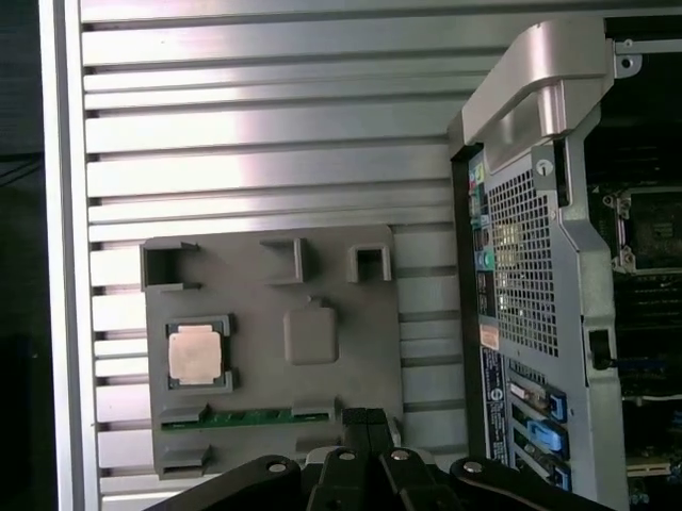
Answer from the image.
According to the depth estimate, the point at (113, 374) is 0.37 meters from the camera.
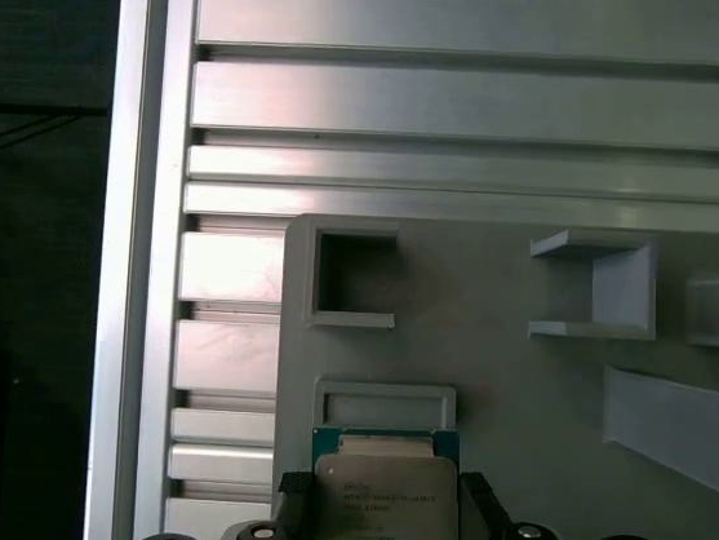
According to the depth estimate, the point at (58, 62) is 1.14 meters from the camera.
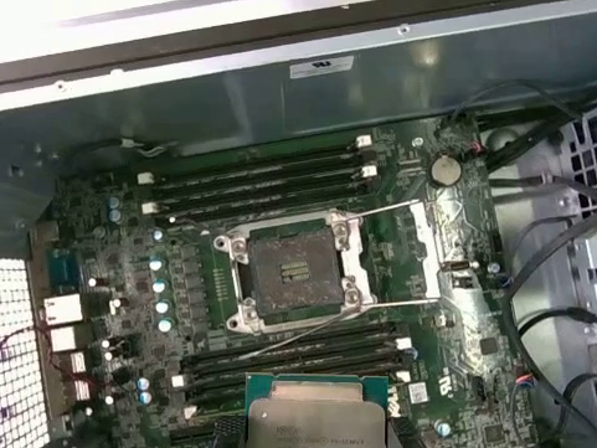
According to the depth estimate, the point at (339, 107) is 0.30 meters from the camera.
